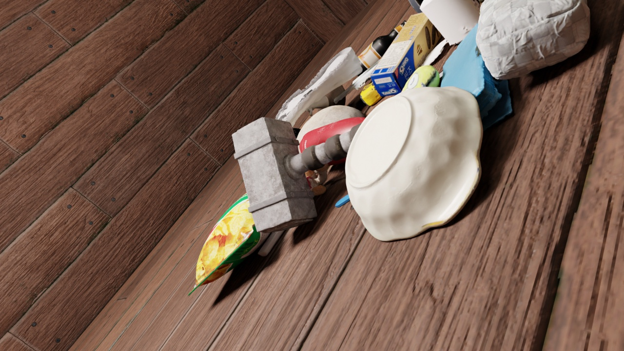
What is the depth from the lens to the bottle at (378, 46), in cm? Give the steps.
Opposite edges: (361, 64), (405, 22)
Real span across the line of sight ≈ 16.3 cm
Span in pixels = √((405 − 361)² + (64 − 22)²) = 61 px
Focal length ≈ 450 px
Depth = focal length × real span / span in pixels = 450 × 16.3 / 61 = 120.2 cm
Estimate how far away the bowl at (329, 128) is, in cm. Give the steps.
Opposite edges: (297, 139), (359, 110)
Real span across the line of sight ≈ 14.6 cm
Span in pixels = √((359 − 297)² + (139 − 110)²) = 68 px
Depth = focal length × real span / span in pixels = 450 × 14.6 / 68 = 96.6 cm
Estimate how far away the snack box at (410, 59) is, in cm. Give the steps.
Opposite edges: (430, 22), (376, 90)
Real span across the line of sight ≈ 17.2 cm
Span in pixels = √((430 − 376)² + (90 − 22)²) = 87 px
Depth = focal length × real span / span in pixels = 450 × 17.2 / 87 = 89.0 cm
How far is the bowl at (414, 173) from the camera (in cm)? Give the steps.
Opposite edges: (414, 88), (414, 236)
Real span across the line of sight ≈ 16.4 cm
Span in pixels = 236 − 88 = 148 px
Depth = focal length × real span / span in pixels = 450 × 16.4 / 148 = 49.9 cm
